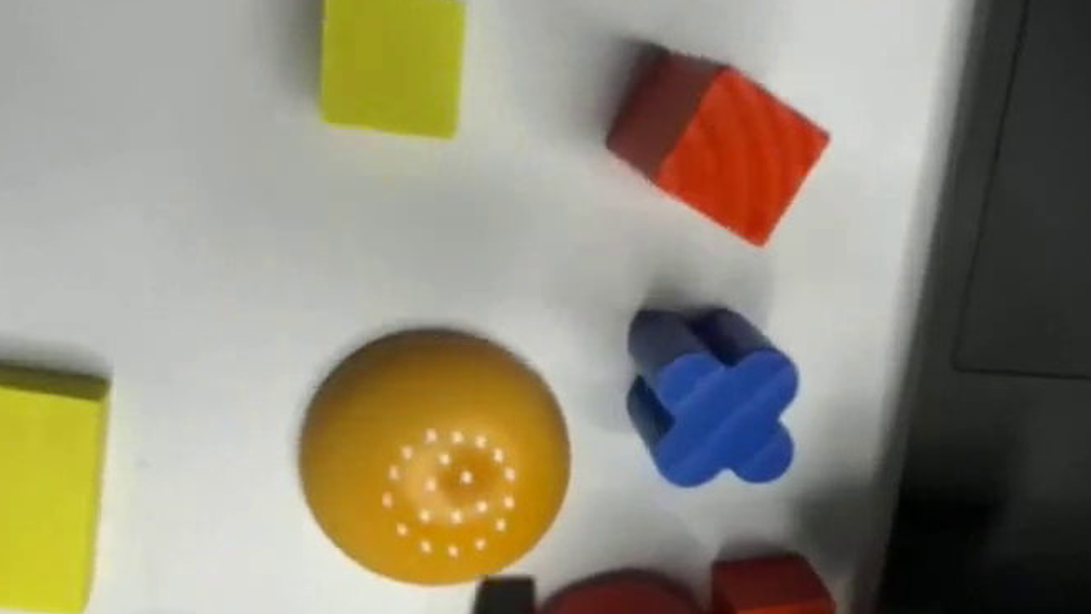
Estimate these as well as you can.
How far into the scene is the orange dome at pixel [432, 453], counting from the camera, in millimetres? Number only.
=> 310
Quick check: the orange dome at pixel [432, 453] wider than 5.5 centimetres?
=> yes
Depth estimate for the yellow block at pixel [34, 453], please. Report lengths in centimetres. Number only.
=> 29.6
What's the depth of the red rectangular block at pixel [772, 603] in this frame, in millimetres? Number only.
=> 337
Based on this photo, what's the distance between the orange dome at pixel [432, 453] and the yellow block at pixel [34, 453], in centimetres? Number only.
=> 9.6
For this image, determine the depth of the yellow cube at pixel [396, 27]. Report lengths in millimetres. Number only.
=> 262
